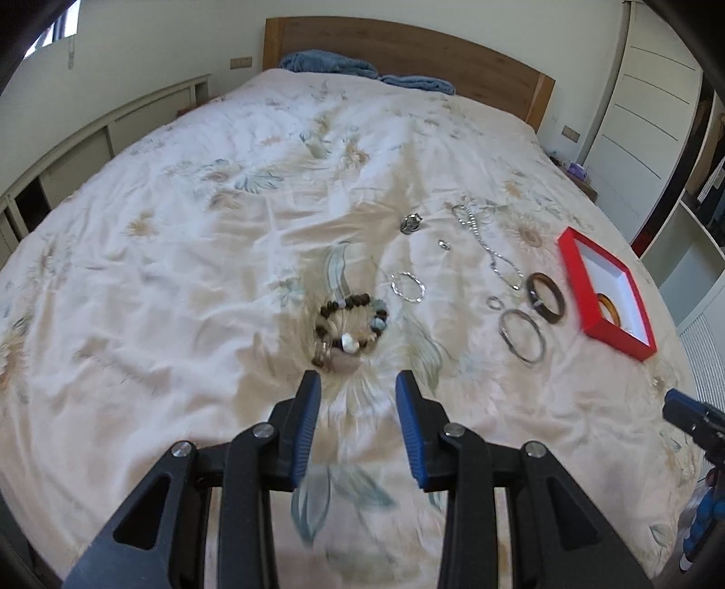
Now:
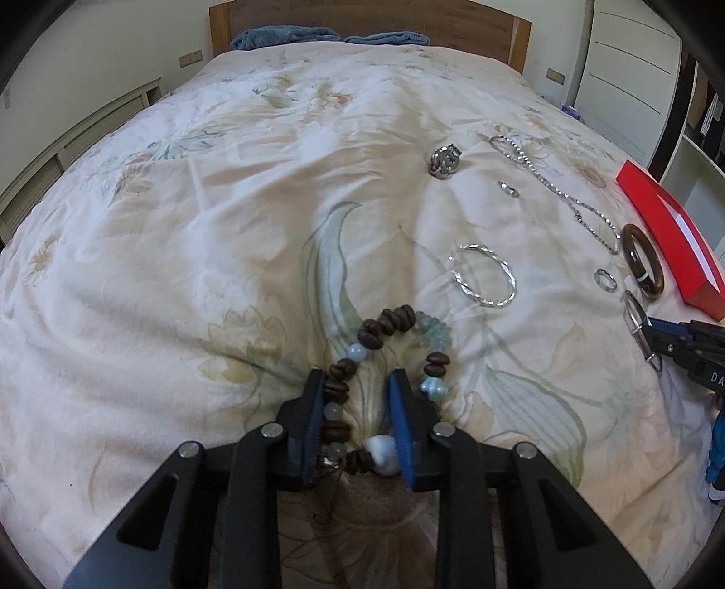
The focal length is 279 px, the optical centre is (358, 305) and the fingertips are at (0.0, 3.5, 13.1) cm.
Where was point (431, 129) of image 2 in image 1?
[411, 198]
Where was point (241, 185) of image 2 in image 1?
[294, 221]
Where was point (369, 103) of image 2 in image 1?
[374, 176]
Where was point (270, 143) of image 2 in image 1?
[311, 196]
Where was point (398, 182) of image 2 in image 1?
[376, 236]
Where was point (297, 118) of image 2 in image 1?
[329, 174]
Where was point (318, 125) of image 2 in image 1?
[341, 186]
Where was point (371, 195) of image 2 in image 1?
[360, 240]
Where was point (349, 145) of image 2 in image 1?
[354, 211]
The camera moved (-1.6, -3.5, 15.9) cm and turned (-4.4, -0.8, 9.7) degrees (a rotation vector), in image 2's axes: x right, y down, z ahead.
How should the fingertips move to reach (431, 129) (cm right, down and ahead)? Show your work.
Match in image 1: (411, 198)
Lens distortion: too large to triangulate
Depth by eye: about 22.4 cm
Right of the camera: about 7.0 cm
Down from the camera: about -17.0 cm
From the fingertips = (right, down, depth) - fingertips = (7.0, -17.0, 22.4) - (0.0, 3.5, 13.1) = (7.0, -20.5, 9.3) cm
Between the fingers? no
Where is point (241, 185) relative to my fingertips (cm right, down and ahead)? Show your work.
Match in image 1: (294, 221)
Lens distortion: too large to triangulate
Depth by eye: about 13.7 cm
Right of the camera: about -6.6 cm
Down from the camera: about -6.8 cm
From the fingertips = (right, down, depth) - fingertips = (-6.6, -6.8, 13.7) - (0.0, 3.5, 13.1) = (-6.6, -10.3, 0.6) cm
Between the fingers? no
